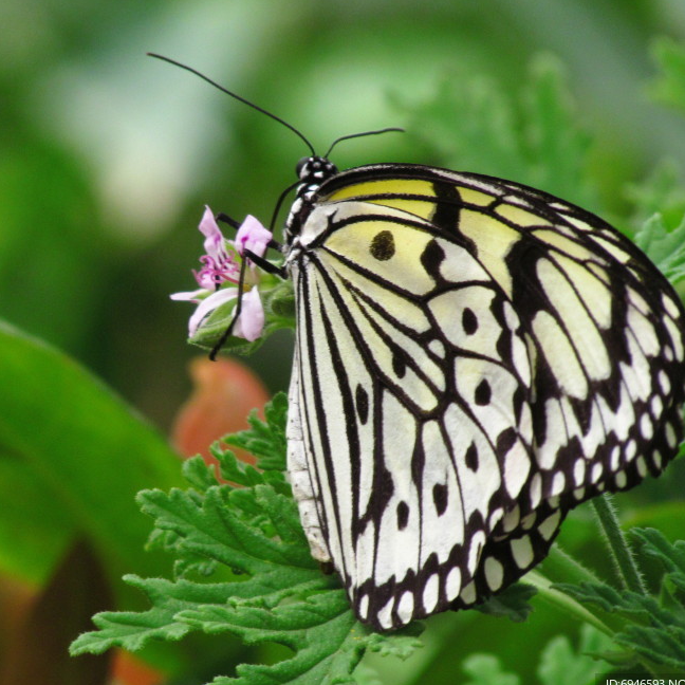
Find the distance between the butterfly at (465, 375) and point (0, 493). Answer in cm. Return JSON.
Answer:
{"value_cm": 12.6}
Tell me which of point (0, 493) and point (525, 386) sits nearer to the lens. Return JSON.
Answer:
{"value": "point (525, 386)"}
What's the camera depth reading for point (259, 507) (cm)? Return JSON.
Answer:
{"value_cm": 25.5}
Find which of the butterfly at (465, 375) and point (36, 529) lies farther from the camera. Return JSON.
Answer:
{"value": "point (36, 529)"}
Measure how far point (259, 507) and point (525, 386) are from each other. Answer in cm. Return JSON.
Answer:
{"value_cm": 4.6}
